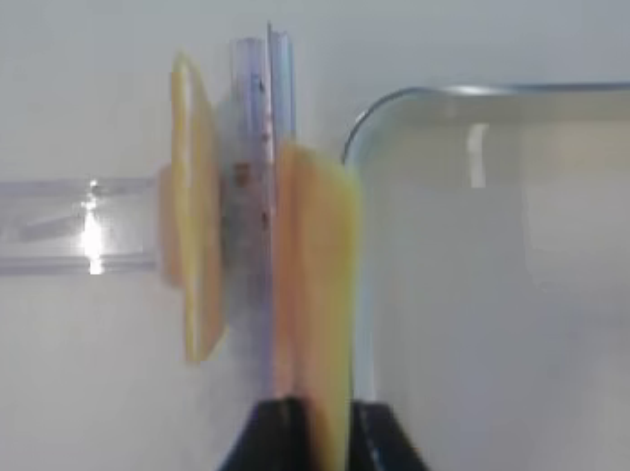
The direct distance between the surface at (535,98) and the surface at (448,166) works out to 4.0 cm.
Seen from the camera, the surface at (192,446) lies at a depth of 32.8 cm.
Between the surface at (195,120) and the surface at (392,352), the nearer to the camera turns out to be the surface at (195,120).
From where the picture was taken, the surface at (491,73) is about 32.8 cm away.
